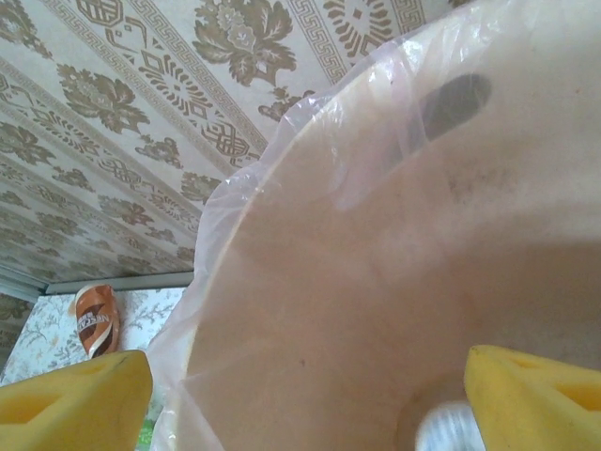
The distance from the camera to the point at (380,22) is 20.7 cm.
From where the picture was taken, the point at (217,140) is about 31.6 cm away.
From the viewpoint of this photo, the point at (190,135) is 31.6 cm away.
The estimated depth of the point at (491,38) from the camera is 13.2 cm.
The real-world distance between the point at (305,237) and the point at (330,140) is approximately 4.0 cm.
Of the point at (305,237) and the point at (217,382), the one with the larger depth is the point at (305,237).
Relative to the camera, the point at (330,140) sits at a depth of 14.3 cm.
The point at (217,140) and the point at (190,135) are 2.4 cm apart.
